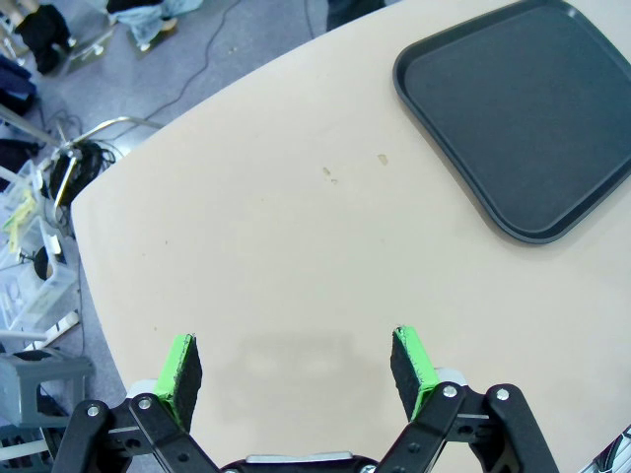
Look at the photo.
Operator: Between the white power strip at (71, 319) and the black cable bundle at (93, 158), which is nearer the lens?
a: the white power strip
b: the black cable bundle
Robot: a: the white power strip
